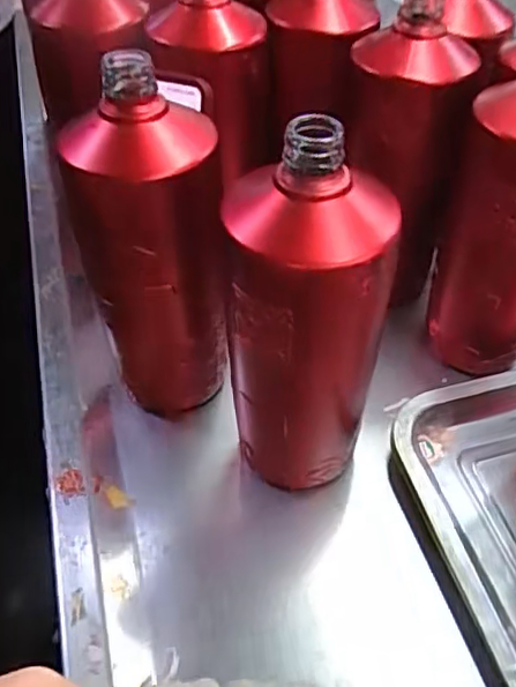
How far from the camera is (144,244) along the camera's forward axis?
0.347 m

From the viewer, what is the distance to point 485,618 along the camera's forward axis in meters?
0.336

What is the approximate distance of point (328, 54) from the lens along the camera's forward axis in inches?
18.74

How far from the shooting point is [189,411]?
0.453 m

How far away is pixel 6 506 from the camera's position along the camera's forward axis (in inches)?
28.86

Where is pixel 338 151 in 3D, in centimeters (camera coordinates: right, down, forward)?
(3.4, -8.0, 28.5)

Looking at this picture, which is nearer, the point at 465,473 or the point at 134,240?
the point at 134,240

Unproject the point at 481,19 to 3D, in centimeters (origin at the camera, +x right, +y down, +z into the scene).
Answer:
(16.4, -23.7, 50.3)

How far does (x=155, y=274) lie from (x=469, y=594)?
237 millimetres

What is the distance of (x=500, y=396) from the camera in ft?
1.447

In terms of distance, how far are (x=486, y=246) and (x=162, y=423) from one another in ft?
0.786

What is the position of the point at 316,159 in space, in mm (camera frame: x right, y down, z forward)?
(25, -76, 286)

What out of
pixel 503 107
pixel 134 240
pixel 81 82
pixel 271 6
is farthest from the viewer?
pixel 81 82

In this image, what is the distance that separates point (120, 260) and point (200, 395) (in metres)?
0.118

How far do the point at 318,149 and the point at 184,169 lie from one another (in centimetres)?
8.2

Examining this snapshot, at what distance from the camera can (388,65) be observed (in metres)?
0.428

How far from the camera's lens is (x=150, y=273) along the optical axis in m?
0.364

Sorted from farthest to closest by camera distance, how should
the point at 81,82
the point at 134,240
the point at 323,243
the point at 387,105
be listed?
the point at 81,82 > the point at 387,105 > the point at 134,240 > the point at 323,243

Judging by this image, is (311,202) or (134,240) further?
(134,240)

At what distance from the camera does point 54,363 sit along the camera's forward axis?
1.605 ft

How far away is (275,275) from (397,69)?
20.9cm

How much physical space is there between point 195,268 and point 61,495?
0.534 ft
